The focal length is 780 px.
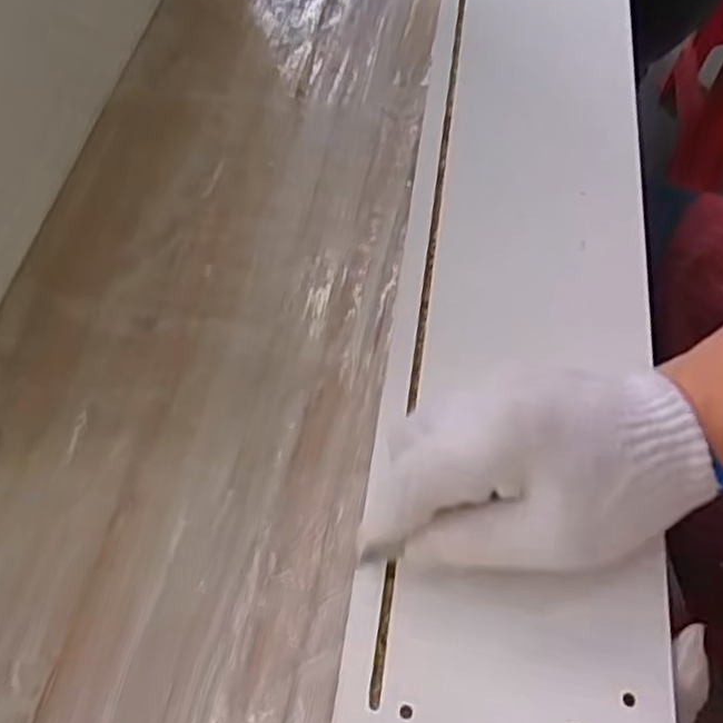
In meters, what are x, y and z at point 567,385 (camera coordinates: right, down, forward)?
(0.079, 0.009, 0.294)

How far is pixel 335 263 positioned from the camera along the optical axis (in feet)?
1.484

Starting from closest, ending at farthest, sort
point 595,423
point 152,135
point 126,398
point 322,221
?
point 595,423, point 126,398, point 322,221, point 152,135

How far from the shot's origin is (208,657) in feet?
1.114

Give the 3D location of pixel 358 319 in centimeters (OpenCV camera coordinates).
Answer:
(-0.1, -2.3, 43.2)

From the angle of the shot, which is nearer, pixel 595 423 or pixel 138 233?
pixel 595 423

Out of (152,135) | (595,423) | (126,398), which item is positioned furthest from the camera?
(152,135)

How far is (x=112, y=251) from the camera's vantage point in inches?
18.33

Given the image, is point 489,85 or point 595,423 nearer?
point 595,423

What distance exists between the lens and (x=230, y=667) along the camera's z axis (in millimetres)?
335

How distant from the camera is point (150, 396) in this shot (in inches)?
16.37

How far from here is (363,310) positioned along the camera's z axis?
43.4cm

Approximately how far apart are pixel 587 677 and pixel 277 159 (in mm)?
355

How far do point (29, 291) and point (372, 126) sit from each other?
0.784 feet

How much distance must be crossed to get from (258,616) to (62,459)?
0.448 ft

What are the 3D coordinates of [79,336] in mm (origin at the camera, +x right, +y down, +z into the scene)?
(-160, -14, 445)

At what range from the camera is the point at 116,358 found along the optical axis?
1.411ft

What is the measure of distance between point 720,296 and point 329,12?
347mm

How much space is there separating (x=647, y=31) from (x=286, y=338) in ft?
2.994

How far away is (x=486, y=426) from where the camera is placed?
10.95 inches

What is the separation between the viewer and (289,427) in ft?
1.312

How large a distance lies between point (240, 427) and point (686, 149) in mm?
1830

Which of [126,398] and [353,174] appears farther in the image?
[353,174]
